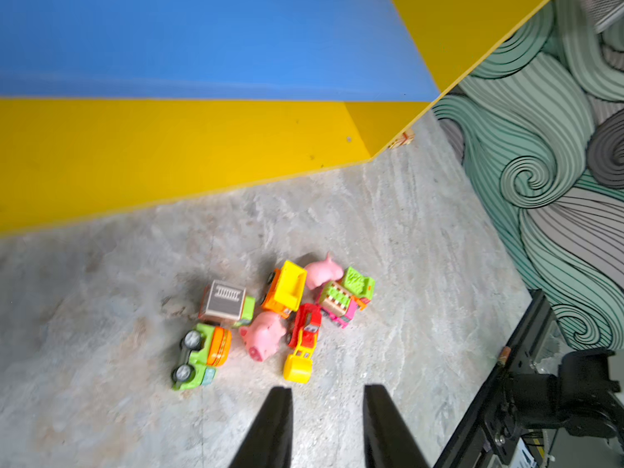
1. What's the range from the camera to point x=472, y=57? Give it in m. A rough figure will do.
Approximately 0.31 metres.
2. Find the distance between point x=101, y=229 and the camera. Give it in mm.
The camera is 243 millimetres from point x=101, y=229.
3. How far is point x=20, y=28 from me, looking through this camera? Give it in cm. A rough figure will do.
Somewhere near 13 centimetres.
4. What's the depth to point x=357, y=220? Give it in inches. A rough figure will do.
Around 16 inches.
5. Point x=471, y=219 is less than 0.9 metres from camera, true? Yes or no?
Yes.
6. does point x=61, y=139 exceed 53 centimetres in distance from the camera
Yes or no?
No.
